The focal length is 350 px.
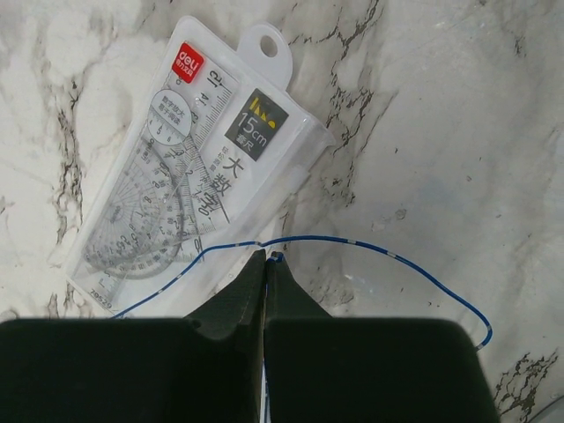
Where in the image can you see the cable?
(397,256)

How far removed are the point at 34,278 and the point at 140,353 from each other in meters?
0.259

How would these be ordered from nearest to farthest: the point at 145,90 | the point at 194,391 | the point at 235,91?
the point at 194,391 < the point at 235,91 < the point at 145,90

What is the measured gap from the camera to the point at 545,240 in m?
0.126

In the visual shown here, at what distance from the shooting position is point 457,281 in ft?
0.462

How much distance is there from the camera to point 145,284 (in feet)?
0.648

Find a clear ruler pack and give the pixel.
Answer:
(203,167)

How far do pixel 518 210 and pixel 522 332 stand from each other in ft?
0.168

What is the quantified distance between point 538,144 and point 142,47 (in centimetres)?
17.0

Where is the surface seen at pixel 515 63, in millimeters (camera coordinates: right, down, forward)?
(78, -52, 115)

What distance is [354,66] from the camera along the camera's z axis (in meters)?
0.132

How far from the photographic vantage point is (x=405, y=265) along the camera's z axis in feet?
0.480

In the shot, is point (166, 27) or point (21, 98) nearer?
point (166, 27)

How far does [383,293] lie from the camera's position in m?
0.153

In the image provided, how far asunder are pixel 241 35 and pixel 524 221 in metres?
0.133

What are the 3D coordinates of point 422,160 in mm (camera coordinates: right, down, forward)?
(53, -21, 133)

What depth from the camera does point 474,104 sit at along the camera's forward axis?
0.122m

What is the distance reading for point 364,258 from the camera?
0.151 m

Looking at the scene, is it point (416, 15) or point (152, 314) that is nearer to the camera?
point (416, 15)
